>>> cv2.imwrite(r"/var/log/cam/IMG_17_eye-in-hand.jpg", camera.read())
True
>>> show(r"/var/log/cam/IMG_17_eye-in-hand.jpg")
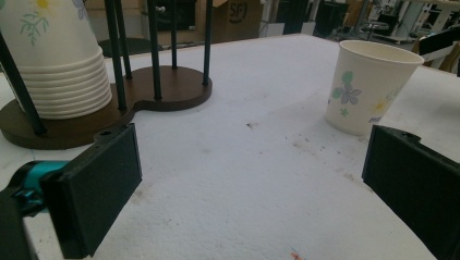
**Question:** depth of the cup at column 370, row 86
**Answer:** 0.213 m

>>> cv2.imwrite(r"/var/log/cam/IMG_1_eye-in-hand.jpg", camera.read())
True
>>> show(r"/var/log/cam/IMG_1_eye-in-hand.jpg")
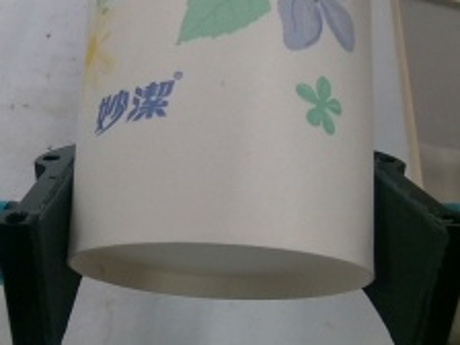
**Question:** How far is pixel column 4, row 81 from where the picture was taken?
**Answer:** 0.216 m

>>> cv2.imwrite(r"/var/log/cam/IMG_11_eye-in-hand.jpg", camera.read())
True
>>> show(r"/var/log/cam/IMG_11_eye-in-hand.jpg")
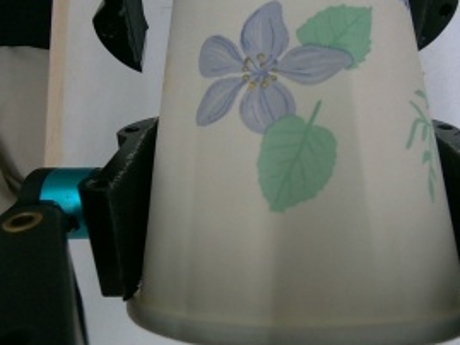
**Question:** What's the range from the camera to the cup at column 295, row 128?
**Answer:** 0.053 m

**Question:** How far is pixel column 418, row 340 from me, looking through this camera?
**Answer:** 0.053 m

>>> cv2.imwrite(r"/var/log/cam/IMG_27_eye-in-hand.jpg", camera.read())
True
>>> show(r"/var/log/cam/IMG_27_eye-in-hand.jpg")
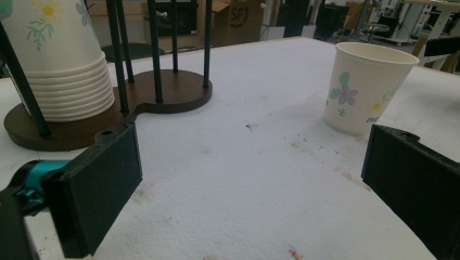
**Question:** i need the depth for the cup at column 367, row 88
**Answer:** 0.216 m

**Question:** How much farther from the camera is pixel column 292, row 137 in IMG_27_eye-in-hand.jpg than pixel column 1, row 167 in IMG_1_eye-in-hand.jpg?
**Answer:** 0.037 m

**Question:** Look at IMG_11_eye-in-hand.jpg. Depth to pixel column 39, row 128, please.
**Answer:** 0.373 m

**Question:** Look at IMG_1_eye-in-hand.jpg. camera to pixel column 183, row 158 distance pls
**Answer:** 0.058 m

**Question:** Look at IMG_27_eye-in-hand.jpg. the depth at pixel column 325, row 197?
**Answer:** 0.171 m

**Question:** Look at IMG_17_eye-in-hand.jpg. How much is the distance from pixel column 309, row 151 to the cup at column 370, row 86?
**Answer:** 0.081 m

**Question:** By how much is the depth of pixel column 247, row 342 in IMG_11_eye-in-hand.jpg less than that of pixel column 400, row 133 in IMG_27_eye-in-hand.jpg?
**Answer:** 0.035 m

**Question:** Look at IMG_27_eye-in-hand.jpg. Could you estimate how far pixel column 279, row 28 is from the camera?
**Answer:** 2.201 m

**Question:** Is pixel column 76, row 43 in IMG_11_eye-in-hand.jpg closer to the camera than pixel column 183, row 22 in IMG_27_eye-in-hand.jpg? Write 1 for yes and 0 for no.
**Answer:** 1

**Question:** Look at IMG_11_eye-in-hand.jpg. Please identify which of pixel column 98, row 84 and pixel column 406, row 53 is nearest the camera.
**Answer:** Pixel column 406, row 53

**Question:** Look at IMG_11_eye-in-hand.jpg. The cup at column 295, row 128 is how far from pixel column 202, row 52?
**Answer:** 0.021 m

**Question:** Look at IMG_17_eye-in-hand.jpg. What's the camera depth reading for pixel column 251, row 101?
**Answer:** 0.285 m

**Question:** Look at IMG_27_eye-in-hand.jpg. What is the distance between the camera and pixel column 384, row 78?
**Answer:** 0.207 m

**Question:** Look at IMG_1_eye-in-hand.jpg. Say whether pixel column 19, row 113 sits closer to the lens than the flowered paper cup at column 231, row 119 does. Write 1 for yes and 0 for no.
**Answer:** 0

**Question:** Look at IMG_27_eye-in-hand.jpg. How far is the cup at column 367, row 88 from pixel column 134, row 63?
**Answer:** 0.326 m

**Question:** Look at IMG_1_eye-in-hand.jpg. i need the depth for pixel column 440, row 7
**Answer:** 1.347 m

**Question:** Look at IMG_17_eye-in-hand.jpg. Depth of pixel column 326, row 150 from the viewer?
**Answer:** 0.217 m

